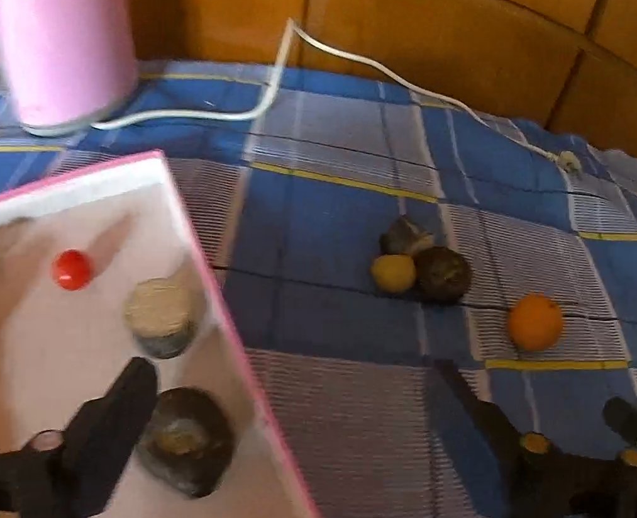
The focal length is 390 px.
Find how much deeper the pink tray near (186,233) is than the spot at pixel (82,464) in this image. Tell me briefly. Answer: Just about 15.8 centimeters.
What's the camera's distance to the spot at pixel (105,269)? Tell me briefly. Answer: 21.9 centimeters from the camera.
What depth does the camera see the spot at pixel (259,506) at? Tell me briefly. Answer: About 15.2 centimeters.
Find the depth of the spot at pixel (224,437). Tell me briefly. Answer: About 14.7 centimeters from the camera.
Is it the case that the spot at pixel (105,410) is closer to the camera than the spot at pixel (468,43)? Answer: yep
